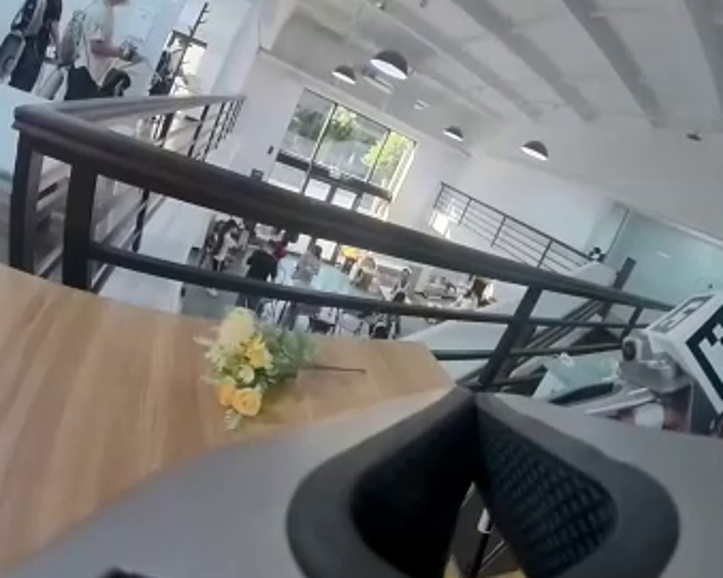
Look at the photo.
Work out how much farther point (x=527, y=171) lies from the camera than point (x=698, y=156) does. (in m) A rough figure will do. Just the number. 2.4
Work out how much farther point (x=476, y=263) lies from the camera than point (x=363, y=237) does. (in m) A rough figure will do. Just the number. 0.2
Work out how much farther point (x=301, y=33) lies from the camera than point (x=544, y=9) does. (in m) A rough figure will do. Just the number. 2.9
